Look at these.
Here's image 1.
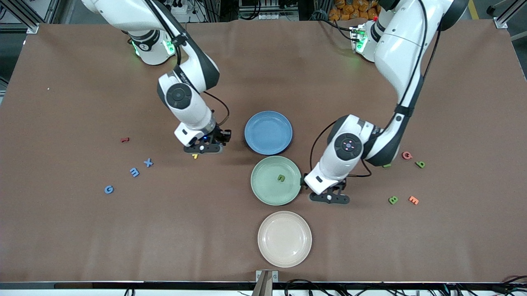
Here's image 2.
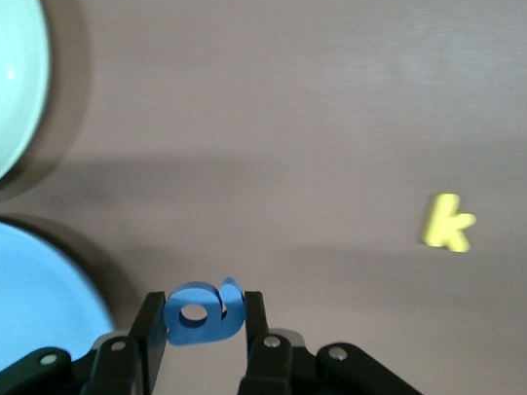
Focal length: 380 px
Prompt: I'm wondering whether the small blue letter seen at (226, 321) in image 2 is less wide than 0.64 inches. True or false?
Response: False

